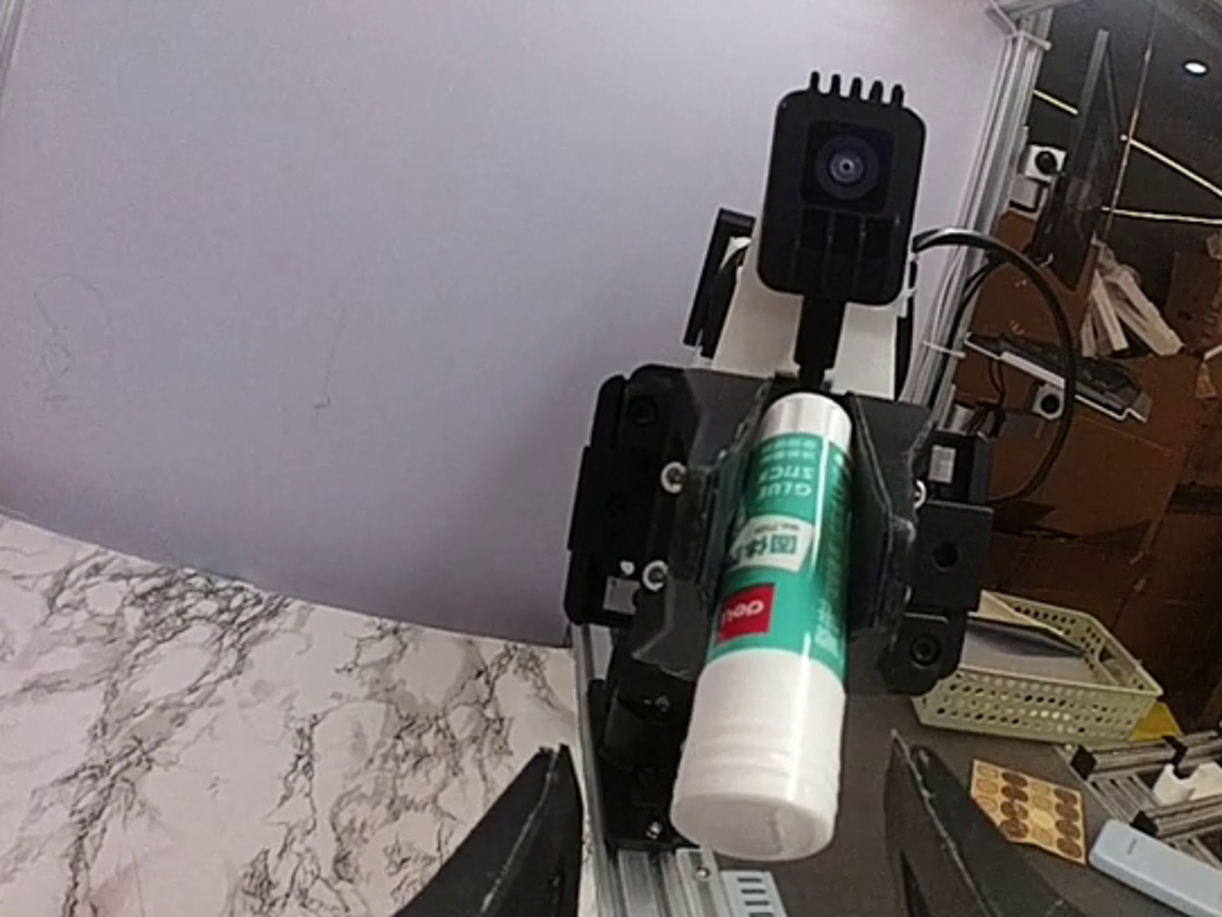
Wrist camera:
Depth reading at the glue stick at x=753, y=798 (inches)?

about 2.9 inches

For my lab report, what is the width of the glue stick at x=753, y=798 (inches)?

about 0.7 inches

